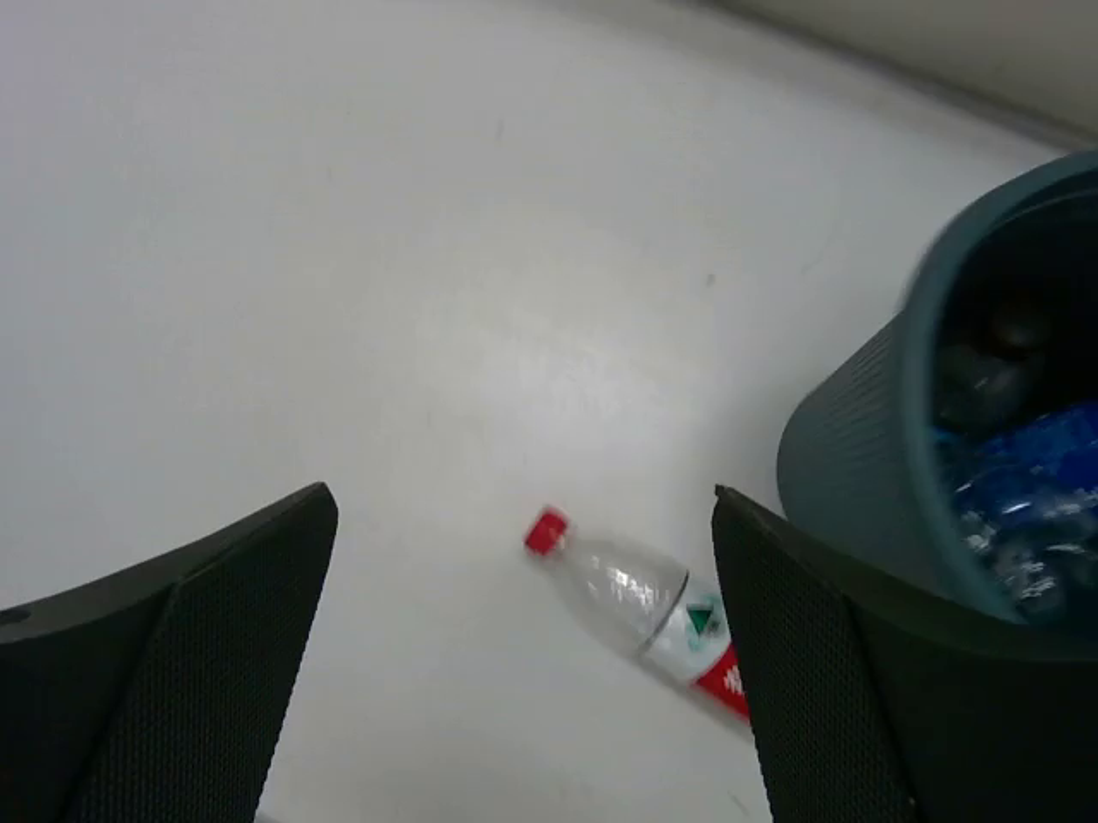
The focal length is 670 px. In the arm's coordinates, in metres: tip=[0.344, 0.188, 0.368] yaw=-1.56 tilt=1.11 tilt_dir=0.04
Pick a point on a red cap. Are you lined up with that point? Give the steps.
Red cap: at (551, 527)
Spot straight below the gripper: (562, 547)
Error right in the image ≈ -0.007 m
Error up in the image ≈ 0.014 m
Image right, in the arm's axes = (cos(yaw), sin(yaw)) = (cos(-1.56), sin(-1.56)) = (0.011, -1.000)
Image up, in the arm's axes = (-sin(yaw), cos(yaw)) = (1.000, 0.011)
Move = error right × image right + error up × image up = -0.007 × (0.011, -1.000) + 0.014 × (1.000, 0.011) = (0.014, 0.007) m
Target = tip + move = (0.344, 0.188) + (0.014, 0.007) = (0.358, 0.195) m
Length of the move = √(0.014² + 0.007²) = 0.016 m
Lined up (within 0.02 m)? 0.016 < 0.02, so yes
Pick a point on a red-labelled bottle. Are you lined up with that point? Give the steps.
Red-labelled bottle: at (639, 599)
Spot straight below the gripper: (562, 547)
Error right in the image ≈ 0.050 m
Error up in the image ≈ -0.033 m
Image right, in the arm's axes = (cos(yaw), sin(yaw)) = (cos(-1.56), sin(-1.56)) = (0.011, -1.000)
Image up, in the arm's axes = (-sin(yaw), cos(yaw)) = (1.000, 0.011)
Move = error right × image right + error up × image up = 0.050 × (0.011, -1.000) + (-0.033) × (1.000, 0.011) = (-0.032, -0.050) m
Target = tip + move = (0.344, 0.188) + (-0.032, -0.050) = (0.312, 0.138) m
Length of the move = √((-0.032)² + (-0.050)²) = 0.059 m
Lined up (within 0.02 m)? 0.059 ≥ 0.02, so no
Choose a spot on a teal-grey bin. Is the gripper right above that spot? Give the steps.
Teal-grey bin: at (860, 484)
Spot straight below the gripper: (562, 547)
Error right in the image ≈ 0.145 m
Error up in the image ≈ 0.026 m
Image right, in the arm's axes = (cos(yaw), sin(yaw)) = (cos(-1.56), sin(-1.56)) = (0.011, -1.000)
Image up, in the arm's axes = (-sin(yaw), cos(yaw)) = (1.000, 0.011)
Move = error right × image right + error up × image up = 0.145 × (0.011, -1.000) + 0.026 × (1.000, 0.011) = (0.028, -0.145) m
Target = tip + move = (0.344, 0.188) + (0.028, -0.145) = (0.372, 0.043) m
Length of the move = √(0.028² + (-0.145)²) = 0.148 m
Lined up (within 0.02 m)? 0.148 ≥ 0.02, so no
